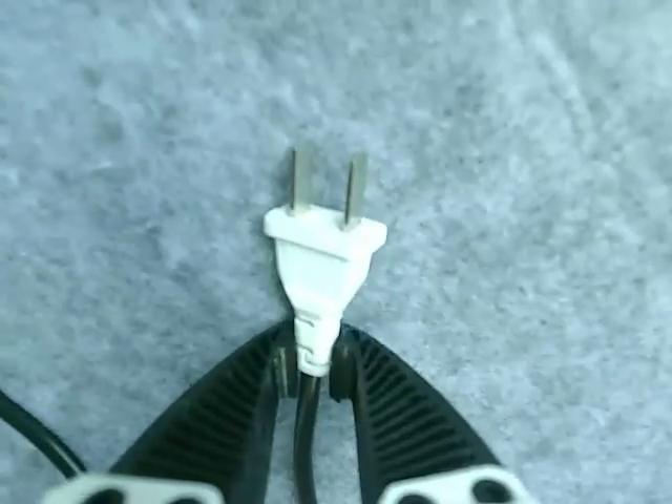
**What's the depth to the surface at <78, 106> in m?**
Close to 0.095 meters.

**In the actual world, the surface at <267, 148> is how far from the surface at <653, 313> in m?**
They're about 0.100 meters apart.

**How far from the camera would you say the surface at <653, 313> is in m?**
0.116 meters from the camera.

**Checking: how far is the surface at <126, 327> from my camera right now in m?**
It's 0.115 meters away.

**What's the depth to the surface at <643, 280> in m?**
About 0.113 meters.

